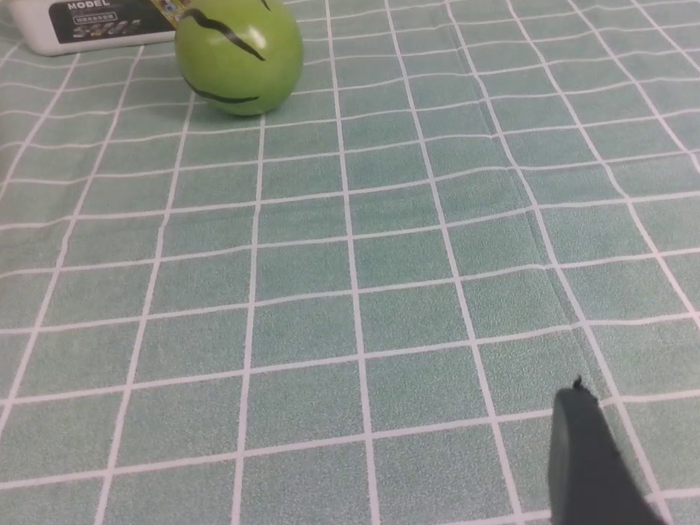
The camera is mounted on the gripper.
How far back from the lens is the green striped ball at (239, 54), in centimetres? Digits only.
40.3

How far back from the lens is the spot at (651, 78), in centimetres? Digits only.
43.5

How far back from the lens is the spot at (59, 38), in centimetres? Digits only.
54.1

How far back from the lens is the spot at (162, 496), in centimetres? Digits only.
25.1

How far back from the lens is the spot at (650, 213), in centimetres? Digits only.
33.5

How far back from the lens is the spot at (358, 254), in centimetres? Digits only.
33.8

